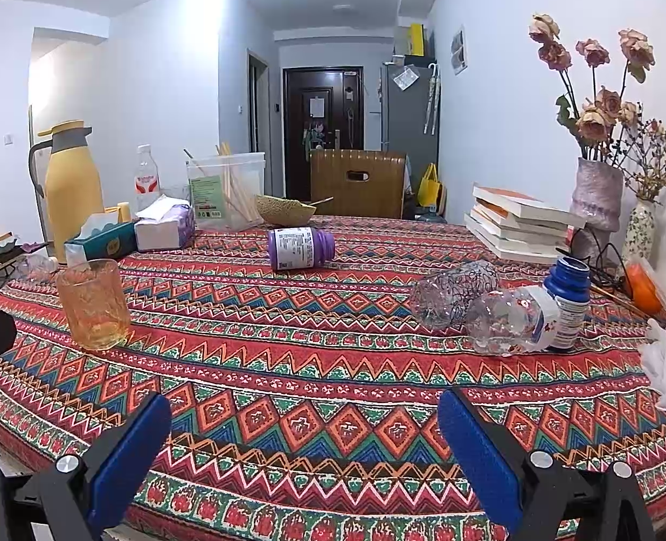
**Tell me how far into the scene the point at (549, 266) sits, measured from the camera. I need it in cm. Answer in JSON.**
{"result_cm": 57.1}

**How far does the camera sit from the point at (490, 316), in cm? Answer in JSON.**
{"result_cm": 29.7}

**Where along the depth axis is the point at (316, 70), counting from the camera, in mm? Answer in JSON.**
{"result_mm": 4331}

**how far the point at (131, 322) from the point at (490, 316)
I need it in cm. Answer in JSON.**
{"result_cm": 40.6}

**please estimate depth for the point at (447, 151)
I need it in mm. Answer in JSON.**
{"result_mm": 2648}

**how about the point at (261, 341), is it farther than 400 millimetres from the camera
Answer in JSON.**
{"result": false}

